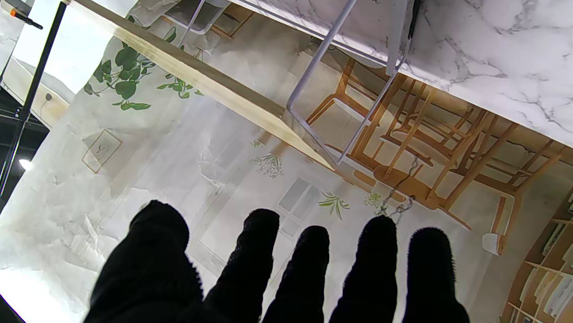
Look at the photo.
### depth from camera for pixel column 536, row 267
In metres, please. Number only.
0.638

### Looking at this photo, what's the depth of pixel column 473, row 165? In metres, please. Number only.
0.725

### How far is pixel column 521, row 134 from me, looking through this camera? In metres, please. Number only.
0.707

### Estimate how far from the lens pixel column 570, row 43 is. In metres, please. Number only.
0.236

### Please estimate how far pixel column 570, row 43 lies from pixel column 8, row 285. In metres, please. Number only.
1.373

